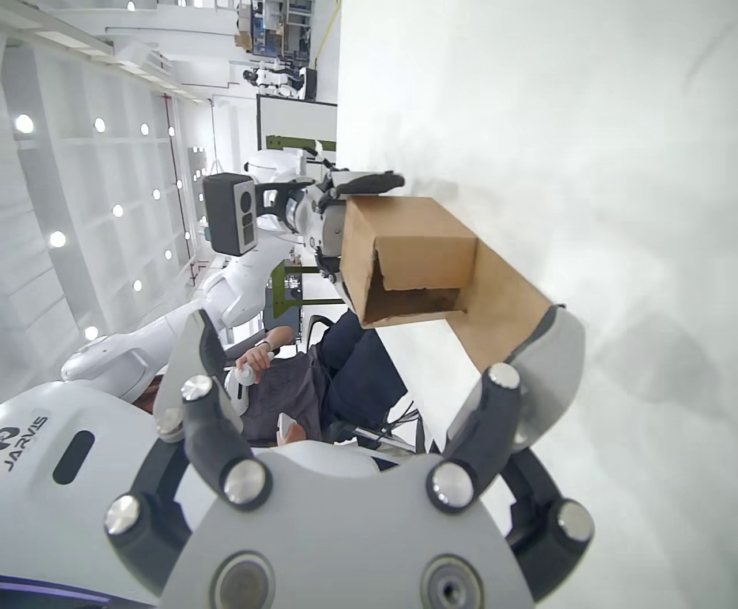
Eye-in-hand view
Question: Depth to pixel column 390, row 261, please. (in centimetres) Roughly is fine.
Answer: 19 cm.

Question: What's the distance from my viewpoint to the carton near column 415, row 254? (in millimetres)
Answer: 192 mm.

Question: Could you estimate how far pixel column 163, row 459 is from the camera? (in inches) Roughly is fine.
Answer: 3 in.

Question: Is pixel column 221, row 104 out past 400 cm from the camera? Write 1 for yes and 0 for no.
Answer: 1

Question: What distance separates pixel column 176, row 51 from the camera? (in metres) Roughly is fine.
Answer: 4.33 m.

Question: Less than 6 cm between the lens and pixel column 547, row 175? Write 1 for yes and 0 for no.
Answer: 0

